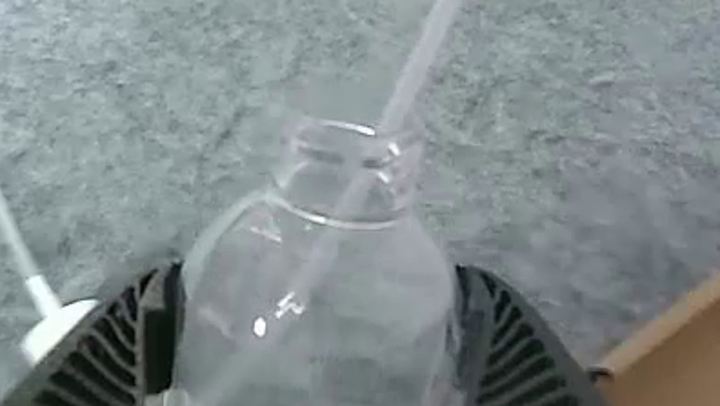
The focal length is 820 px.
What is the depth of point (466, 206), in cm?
29.6
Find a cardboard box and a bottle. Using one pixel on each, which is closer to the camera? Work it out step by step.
Cardboard box: at (684, 372), depth ≈ 27.6 cm
Bottle: at (315, 355), depth ≈ 13.0 cm
Comparison: 13.0 < 27.6
Closer to the camera: bottle
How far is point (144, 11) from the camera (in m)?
0.323
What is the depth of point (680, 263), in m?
0.296
